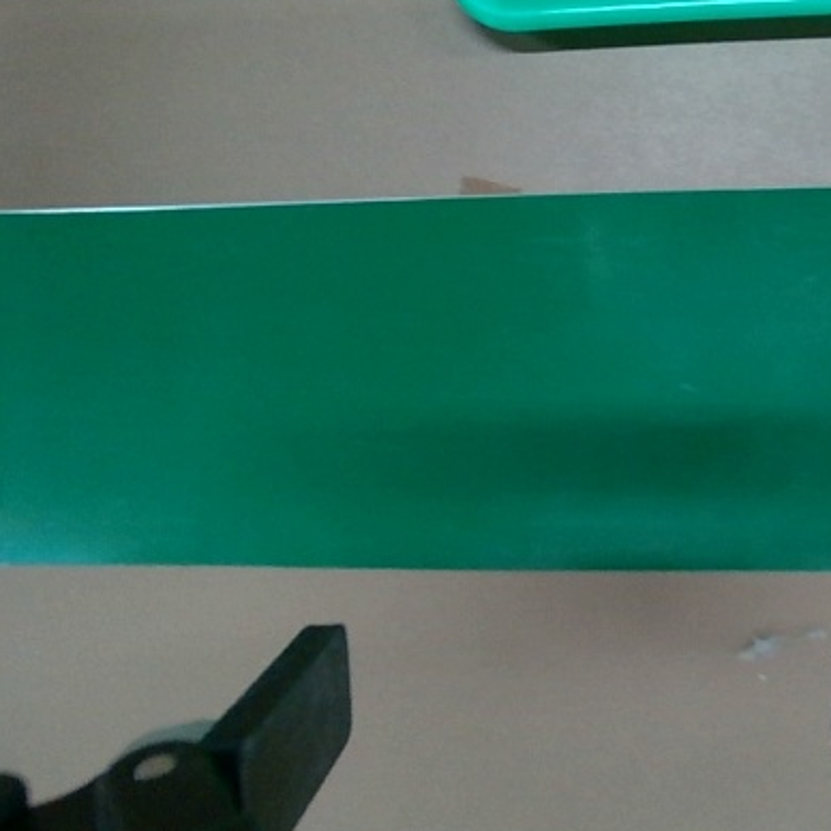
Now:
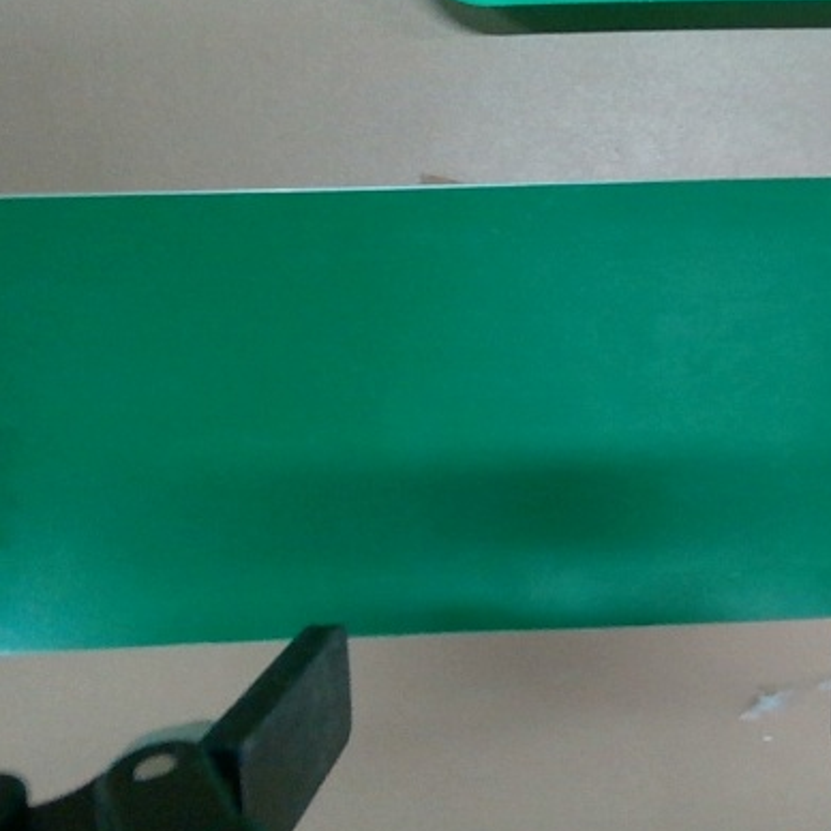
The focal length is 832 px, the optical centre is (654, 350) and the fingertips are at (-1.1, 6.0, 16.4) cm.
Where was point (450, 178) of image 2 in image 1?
[488, 181]
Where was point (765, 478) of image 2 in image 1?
[749, 448]
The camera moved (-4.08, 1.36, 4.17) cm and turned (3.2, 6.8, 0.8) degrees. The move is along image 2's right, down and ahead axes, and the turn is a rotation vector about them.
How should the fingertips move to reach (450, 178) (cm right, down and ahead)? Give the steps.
Same point in image 1: (488, 181)
Lens distortion: small
Without the rotation = (488, 181) rotated by (-3.2, -6.8, -0.8) degrees = (382, 227)
Disparity in x = 382 - 450 = -68 px
Pixels from centre = 382 - 654 = -272 px
Depth = (focal length * move right - pixels from centre * move ahead) / disparity = (832 * (-4.08) - (-272) * 4.17) / (-68) = (-3394.56 - (-1134.24)) / (-68) = -2260.32 / (-68) = 33.2 cm
Right of the camera = (x - centre x) * depth / focal length = (450 - 654) * 33.2 / 832 = -8.1 cm
Down from the camera = (y - centre y) * depth / focal length = (178 - 350) * 33.2 / 832 = -6.9 cm
From the fingertips = (right, down, depth) - fingertips = (-8.1, -6.9, 33.2) - (-1.1, 6.0, 16.4) = (-7.0, -12.9, 16.8) cm
If I closed now, would that point be between the fingertips? no
